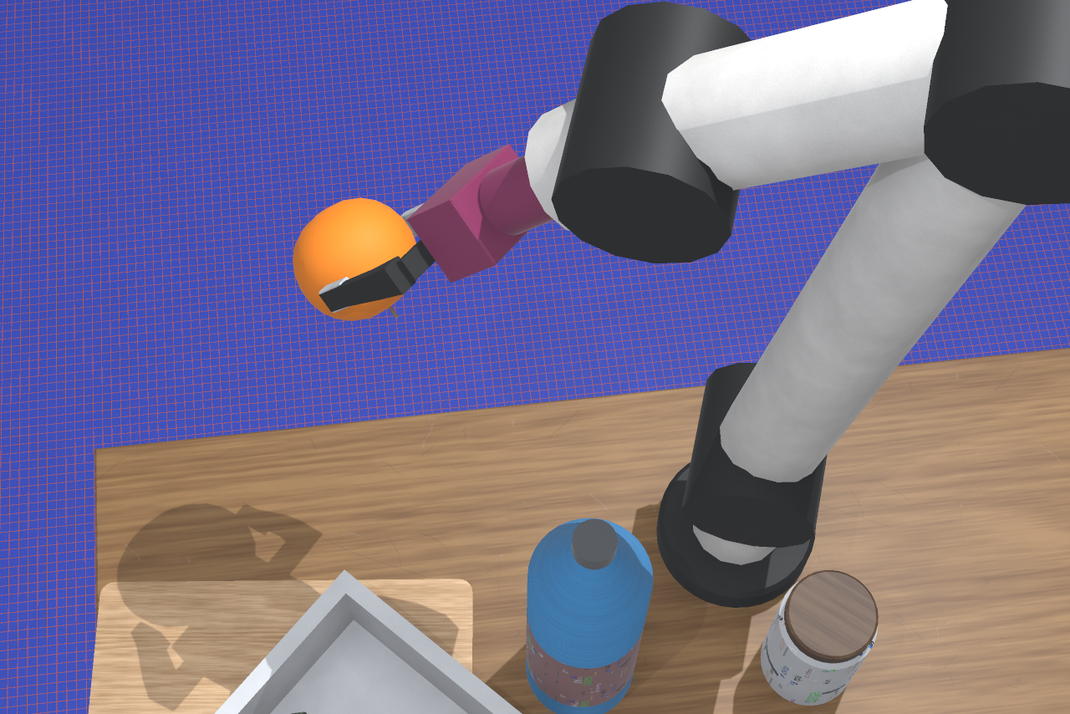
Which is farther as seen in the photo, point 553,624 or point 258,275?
point 258,275

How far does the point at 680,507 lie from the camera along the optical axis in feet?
4.766

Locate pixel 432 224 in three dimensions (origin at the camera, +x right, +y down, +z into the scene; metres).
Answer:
(-0.062, -0.081, 1.062)

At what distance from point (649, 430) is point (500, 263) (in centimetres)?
84.9

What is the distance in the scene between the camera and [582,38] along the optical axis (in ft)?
8.171

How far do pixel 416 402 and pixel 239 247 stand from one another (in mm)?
333

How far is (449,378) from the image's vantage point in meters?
2.263

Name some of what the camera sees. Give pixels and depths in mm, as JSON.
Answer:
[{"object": "bottle", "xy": [585, 615], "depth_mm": 1188}]

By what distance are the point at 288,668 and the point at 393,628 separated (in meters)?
0.089

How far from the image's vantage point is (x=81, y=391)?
7.382 ft

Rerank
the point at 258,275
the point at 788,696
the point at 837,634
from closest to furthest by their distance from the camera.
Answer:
1. the point at 837,634
2. the point at 788,696
3. the point at 258,275

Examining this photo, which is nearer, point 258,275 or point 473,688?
point 473,688

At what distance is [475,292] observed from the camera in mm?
2316

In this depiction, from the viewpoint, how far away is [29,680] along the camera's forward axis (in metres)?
2.089

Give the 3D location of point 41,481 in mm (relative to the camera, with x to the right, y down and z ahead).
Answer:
(-621, 157, 2197)

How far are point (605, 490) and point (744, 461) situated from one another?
262mm

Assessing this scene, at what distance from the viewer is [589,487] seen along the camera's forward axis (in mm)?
1497

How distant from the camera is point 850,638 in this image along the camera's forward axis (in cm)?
130.3
